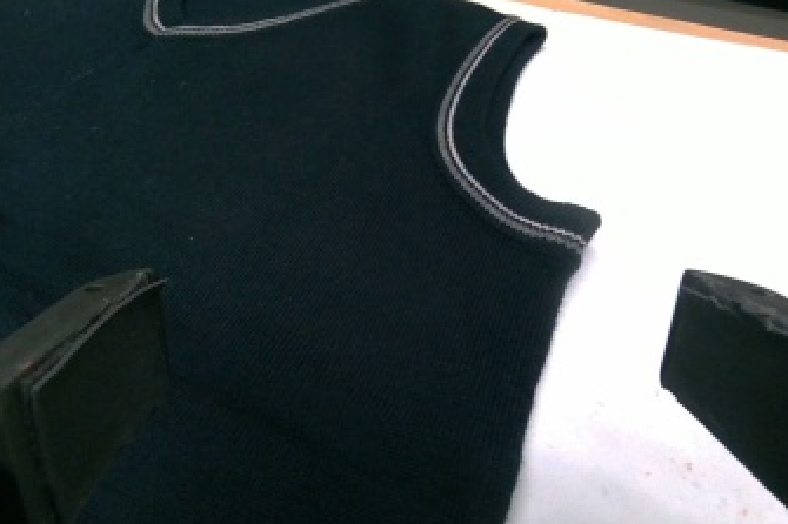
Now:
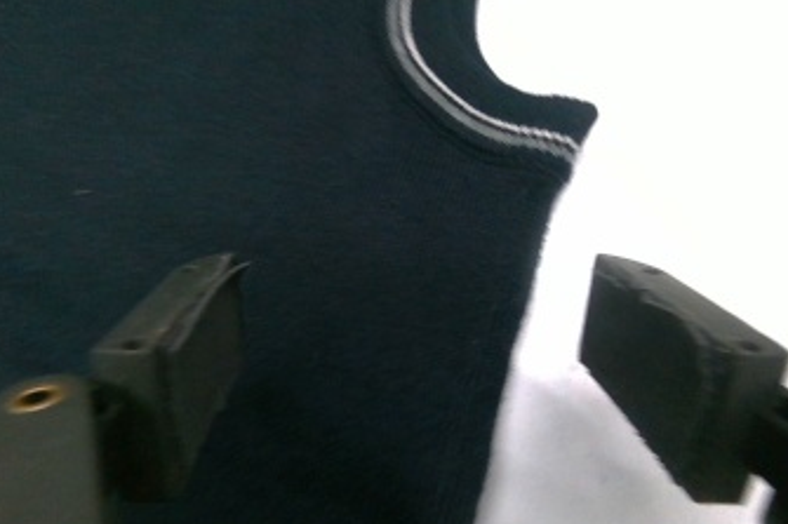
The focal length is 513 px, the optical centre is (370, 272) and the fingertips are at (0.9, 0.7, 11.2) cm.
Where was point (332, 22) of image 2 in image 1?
[393, 130]
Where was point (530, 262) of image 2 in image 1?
[549, 325]
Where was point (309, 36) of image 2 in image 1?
[374, 139]
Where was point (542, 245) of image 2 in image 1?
[558, 314]
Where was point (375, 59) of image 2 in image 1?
[427, 163]
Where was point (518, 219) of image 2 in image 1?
[539, 293]
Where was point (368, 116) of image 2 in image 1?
[420, 205]
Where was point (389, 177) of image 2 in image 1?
[436, 252]
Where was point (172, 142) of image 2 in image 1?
[261, 208]
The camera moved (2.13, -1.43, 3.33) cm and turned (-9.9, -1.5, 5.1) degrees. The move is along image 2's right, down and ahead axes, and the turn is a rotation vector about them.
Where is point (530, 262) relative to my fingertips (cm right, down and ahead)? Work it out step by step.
Same point in image 1: (549, 325)
Lens distortion: small
Corrected for the turn = (549, 325) rotated by (9.9, 1.5, -5.1) degrees = (564, 219)
Disparity in y = 219 - 262 = -43 px
Pixels from centre = 219 - 272 = -53 px
Depth = (focal length * move down - pixels from centre * move ahead) / disparity = (513 * (-1.43) - (-53) * 3.33) / (-43) = (-733.59 - (-176.49)) / (-43) = -557.1 / (-43) = 13.0 cm
Right of the camera = (x - centre x) * depth / focal length = (530 - 370) * 13.0 / 513 = 4.1 cm
Down from the camera = (y - centre y) * depth / focal length = (262 - 272) * 13.0 / 513 = -0.3 cm
From the fingertips = (right, down, depth) - fingertips = (4.1, -0.3, 13.0) - (0.9, 0.7, 11.2) = (3.2, -1.0, 1.8) cm
If I closed now, would that point be between the fingertips? no
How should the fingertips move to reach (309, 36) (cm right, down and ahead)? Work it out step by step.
Same point in image 1: (374, 139)
Lens distortion: small
Corrected for the turn = (374, 139) rotated by (9.9, 1.5, -5.1) degrees = (371, 39)
Disparity in x = 371 - 309 = 62 px
Pixels from centre = 371 - 370 = 1 px
Depth = (focal length * move right - pixels from centre * move ahead) / disparity = (513 * 2.13 - 1 * 3.33) / 62 = (1092.69 - 3.33) / 62 = 1089.36 / 62 = 17.6 cm
Right of the camera = (x - centre x) * depth / focal length = (309 - 370) * 17.6 / 513 = -2.1 cm
Down from the camera = (y - centre y) * depth / focal length = (36 - 272) * 17.6 / 513 = -8.1 cm
From the fingertips = (right, down, depth) - fingertips = (-2.1, -8.1, 17.6) - (0.9, 0.7, 11.2) = (-3.0, -8.8, 6.4) cm
If I closed now, would that point be between the fingertips? no
